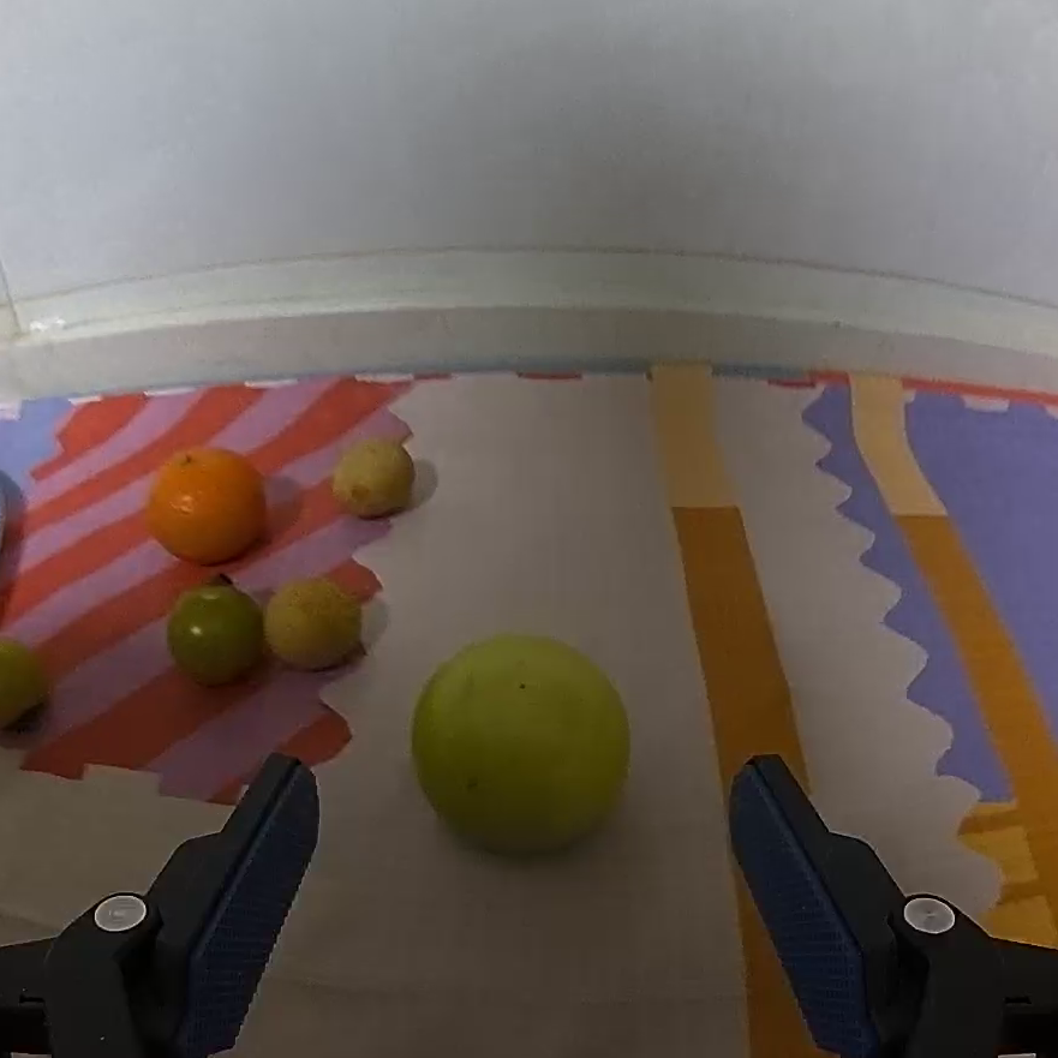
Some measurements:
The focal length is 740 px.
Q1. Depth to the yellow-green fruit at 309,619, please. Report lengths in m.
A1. 0.197 m

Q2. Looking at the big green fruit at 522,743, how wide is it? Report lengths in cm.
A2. 4.7 cm

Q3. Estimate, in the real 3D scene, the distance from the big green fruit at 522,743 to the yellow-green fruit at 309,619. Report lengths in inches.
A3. 3.1 in

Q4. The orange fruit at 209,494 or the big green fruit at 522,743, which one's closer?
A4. The big green fruit

